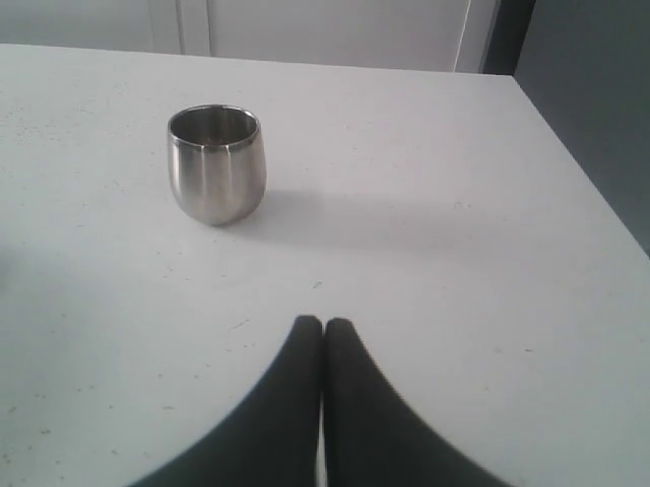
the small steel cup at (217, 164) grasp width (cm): 7
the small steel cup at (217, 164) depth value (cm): 35
